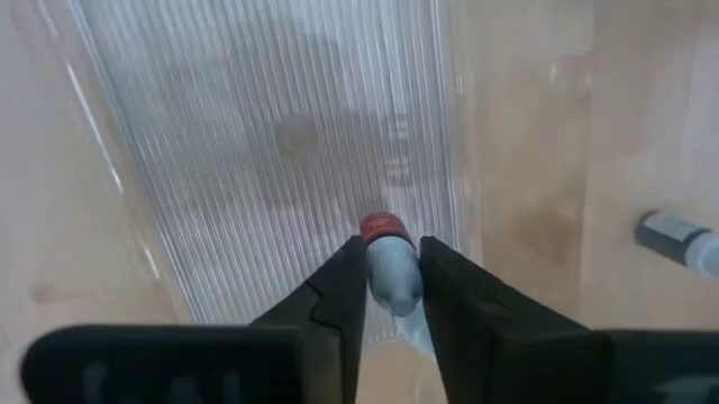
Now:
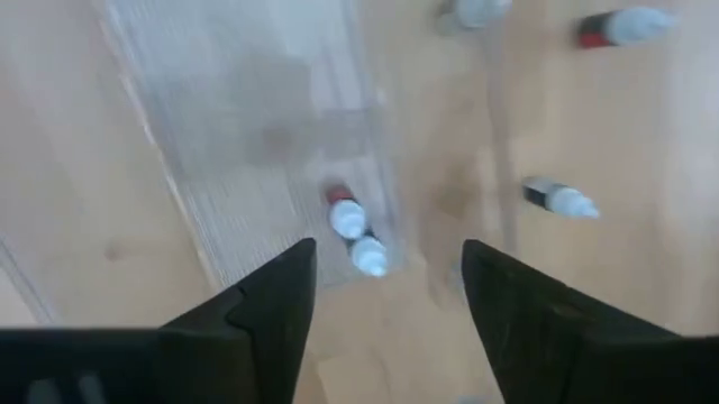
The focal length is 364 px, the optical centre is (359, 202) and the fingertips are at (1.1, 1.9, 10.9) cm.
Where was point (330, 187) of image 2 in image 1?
[369, 217]
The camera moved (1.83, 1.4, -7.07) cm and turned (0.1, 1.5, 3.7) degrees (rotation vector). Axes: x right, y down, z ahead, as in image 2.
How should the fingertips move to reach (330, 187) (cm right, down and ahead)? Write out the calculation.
Same point in image 1: (369, 217)
Lens distortion: small
Corrected for the turn = (369, 217) rotated by (-0.1, -1.5, -3.7) degrees = (360, 217)
Parallax in x = 360 - 330 = 30 px
Pixels from centre = 360 - 359 = 1 px
Depth = (focal length × move right - pixels from centre × move ahead) / parallax = (364 × 1.83 - 1 × (-7.07)) / 30 = (666.12 - (-7.07)) / 30 = 673.19 / 30 = 22.4 cm
Right of the camera = (x - centre x) × depth / focal length = (330 - 359) × 22.4 / 364 = -1.8 cm
Down from the camera = (y - centre y) × depth / focal length = (187 - 202) × 22.4 / 364 = -0.9 cm
From the fingertips = (right, down, depth) - fingertips = (-1.8, -0.9, 22.4) - (1.1, 1.9, 10.9) = (-2.9, -2.8, 11.5) cm
Between the fingers? no
